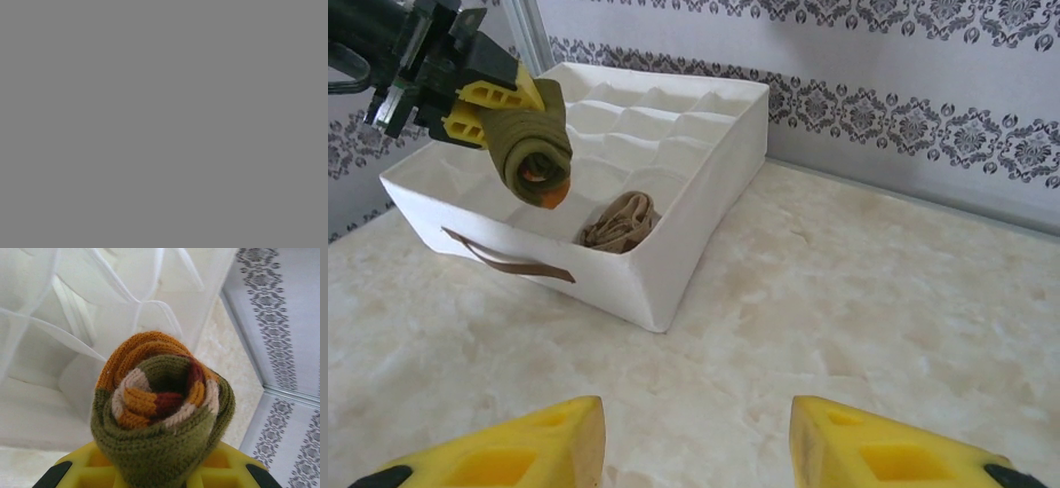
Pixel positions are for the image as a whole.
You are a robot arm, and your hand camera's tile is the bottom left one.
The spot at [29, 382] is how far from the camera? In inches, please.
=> About 8.3 in.
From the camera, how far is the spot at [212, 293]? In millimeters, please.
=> About 225 mm.
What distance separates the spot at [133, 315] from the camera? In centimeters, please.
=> About 18.6 cm.
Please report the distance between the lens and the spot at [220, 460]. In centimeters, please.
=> About 6.6 cm.
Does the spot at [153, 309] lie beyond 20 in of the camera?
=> Nope.
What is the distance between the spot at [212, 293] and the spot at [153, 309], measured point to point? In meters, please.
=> About 0.078 m.
